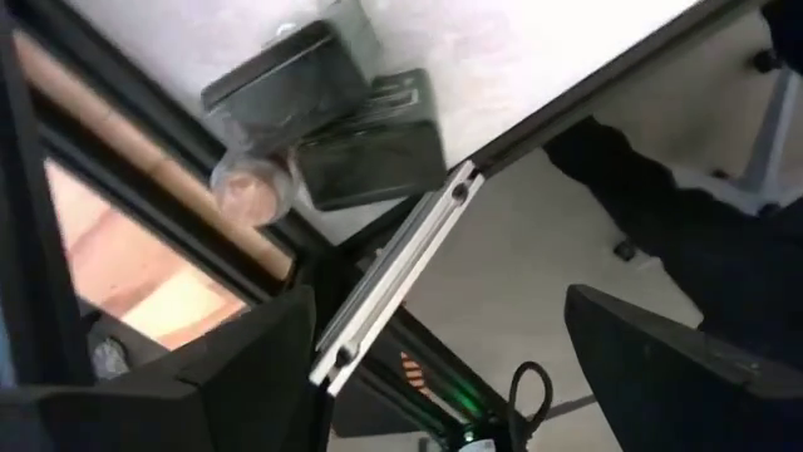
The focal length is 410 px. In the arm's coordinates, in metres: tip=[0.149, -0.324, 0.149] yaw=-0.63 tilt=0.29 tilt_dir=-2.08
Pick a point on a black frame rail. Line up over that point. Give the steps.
Black frame rail: at (427, 365)
Where the gripper would land: (425, 182)
Error right in the image ≈ 0.010 m
Error up in the image ≈ -0.209 m
Image right, in the arm's axes = (cos(yaw), sin(yaw)) = (cos(-0.63), sin(-0.63)) = (0.808, -0.589)
Image up, in the arm's axes = (-sin(yaw), cos(yaw)) = (0.589, 0.808)
Move = error right × image right + error up × image up = 0.010 × (0.808, -0.589) + (-0.209) × (0.589, 0.808) = (-0.115, -0.175) m
New position = tip + move = (0.149, -0.324) + (-0.115, -0.175) = (0.034, -0.499) m
Length of the move = √((-0.115)² + (-0.175)²) = 0.209 m
Lined up before moving (within 0.02 m)? 0.209 ≥ 0.02, so no
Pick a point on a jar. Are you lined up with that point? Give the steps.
Jar: at (246, 190)
Where the gripper would land: (425, 182)
Error right in the image ≈ -0.081 m
Error up in the image ≈ -0.016 m
Image right, in the arm's axes = (cos(yaw), sin(yaw)) = (cos(-0.63), sin(-0.63)) = (0.808, -0.589)
Image up, in the arm's axes = (-sin(yaw), cos(yaw)) = (0.589, 0.808)
Move = error right × image right + error up × image up = -0.081 × (0.808, -0.589) + (-0.016) × (0.589, 0.808) = (-0.075, 0.035) m
New position = tip + move = (0.149, -0.324) + (-0.075, 0.035) = (0.074, -0.289) m
Length of the move = √((-0.075)² + 0.035²) = 0.083 m
Lined up (within 0.02 m)? 0.083 ≥ 0.02, so no
